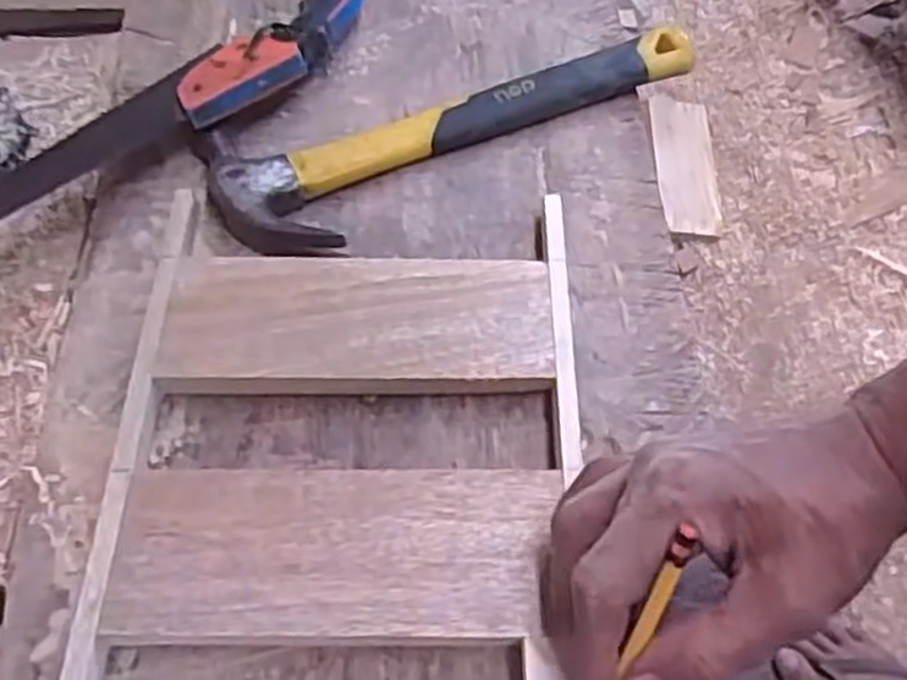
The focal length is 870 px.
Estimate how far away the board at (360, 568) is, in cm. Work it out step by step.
Edges: (115, 556), (535, 556)
True size parallel to the image plane ~ 19.5 cm
Apparent size = 535 - 115 = 420 px
Depth = focal length * true size / apparent size = 870 * 19.5 / 420 = 40.4 cm
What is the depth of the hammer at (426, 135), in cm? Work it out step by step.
Edges: (208, 194), (695, 63)
True size parallel to the image plane ~ 32.7 cm
Apparent size = sqrt((695 - 208)**2 + (194 - 63)**2) = 504 px
Depth = focal length * true size / apparent size = 870 * 32.7 / 504 = 56.4 cm
